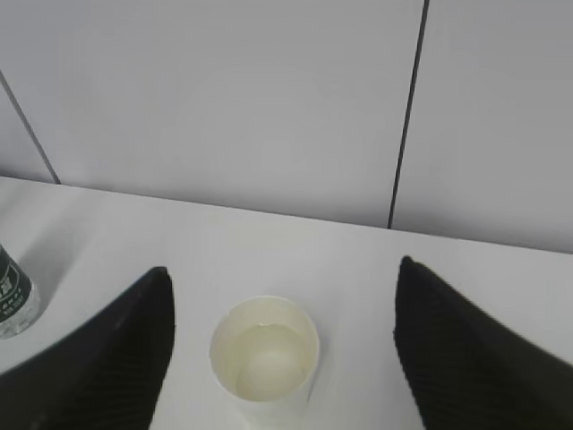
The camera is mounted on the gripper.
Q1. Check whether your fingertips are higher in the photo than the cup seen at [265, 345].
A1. yes

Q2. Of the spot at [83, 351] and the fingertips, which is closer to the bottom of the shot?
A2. the spot at [83, 351]

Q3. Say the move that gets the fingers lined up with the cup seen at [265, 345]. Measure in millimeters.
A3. 13 left, 183 down

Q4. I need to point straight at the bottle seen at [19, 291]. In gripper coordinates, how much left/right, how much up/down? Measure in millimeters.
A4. 228 left, 161 down

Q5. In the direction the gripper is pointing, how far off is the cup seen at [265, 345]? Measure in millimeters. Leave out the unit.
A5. 177

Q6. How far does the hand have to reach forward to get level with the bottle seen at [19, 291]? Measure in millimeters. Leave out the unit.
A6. 226

